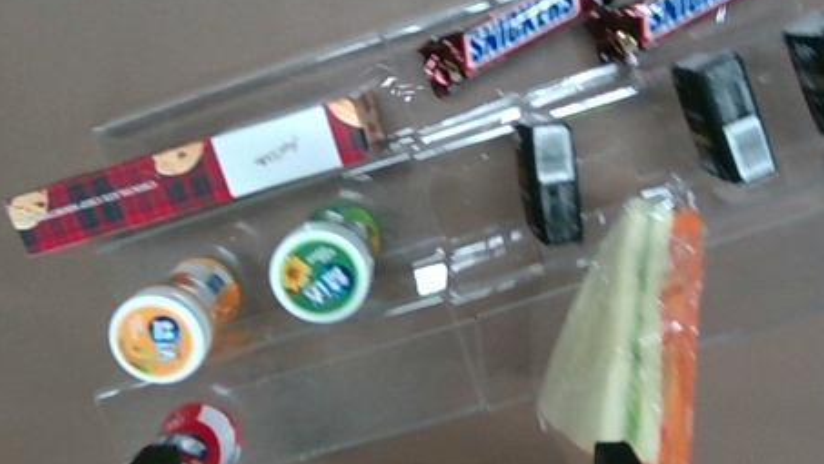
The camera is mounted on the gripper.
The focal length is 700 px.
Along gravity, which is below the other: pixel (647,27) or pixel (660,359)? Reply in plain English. Of pixel (647,27) and pixel (660,359), pixel (647,27) is lower.
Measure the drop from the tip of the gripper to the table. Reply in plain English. To bring its tips level with the table, the hand must descend 40.2 centimetres.
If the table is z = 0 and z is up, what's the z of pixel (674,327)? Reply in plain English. Pixel (674,327) is 20.6 centimetres above the table.
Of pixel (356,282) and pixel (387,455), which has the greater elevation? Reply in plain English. Of pixel (356,282) and pixel (387,455), pixel (356,282) is higher.
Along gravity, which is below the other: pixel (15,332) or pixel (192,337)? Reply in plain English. The one that's lower is pixel (15,332).
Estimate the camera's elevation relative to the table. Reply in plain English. The lens's height over the table is 54.3 centimetres.
